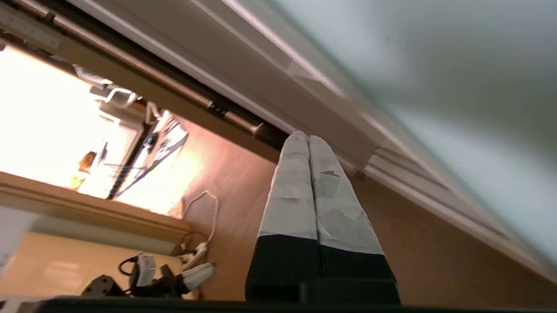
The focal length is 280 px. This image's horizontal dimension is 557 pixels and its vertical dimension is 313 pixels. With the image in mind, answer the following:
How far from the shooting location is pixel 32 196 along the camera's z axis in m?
1.431

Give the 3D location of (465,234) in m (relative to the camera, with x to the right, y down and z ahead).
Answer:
(0.480, 0.198, 0.712)

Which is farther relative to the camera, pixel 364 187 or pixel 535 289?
pixel 364 187

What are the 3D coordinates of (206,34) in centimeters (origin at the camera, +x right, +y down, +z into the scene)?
(-16.9, -28.4, 64.4)

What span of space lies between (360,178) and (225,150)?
1.280m

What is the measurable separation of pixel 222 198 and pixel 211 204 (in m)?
0.122

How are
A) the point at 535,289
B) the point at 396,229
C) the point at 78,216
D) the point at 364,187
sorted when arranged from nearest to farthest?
1. the point at 535,289
2. the point at 396,229
3. the point at 364,187
4. the point at 78,216

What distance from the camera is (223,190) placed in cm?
184.3

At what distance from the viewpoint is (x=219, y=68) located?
680 mm

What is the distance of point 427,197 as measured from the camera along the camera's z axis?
74.9 centimetres

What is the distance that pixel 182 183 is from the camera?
2400mm

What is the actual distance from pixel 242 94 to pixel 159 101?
232 millimetres

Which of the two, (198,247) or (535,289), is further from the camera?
(198,247)

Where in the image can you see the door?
(435, 65)

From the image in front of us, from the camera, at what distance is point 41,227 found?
1496 millimetres

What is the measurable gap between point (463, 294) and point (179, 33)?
0.910 meters

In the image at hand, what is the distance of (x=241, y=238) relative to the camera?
1469mm

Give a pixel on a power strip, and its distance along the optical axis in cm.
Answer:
(196, 251), 170.7 cm

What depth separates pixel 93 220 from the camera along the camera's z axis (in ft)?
5.230
